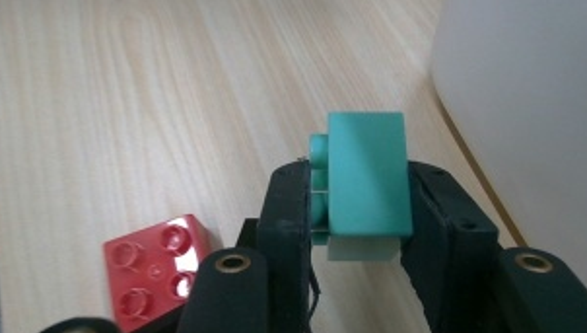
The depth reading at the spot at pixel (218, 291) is 6 centimeters.
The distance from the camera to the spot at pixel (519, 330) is 6 centimeters.
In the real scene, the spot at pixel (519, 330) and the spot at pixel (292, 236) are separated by 4 centimeters, point to point.
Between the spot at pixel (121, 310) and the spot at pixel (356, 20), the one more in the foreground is the spot at pixel (121, 310).
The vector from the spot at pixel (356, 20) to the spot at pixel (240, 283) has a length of 17 centimeters.
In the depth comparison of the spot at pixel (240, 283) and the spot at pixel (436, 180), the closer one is the spot at pixel (240, 283).
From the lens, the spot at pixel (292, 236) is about 7 centimeters away.
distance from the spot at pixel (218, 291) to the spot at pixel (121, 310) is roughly 8 centimeters
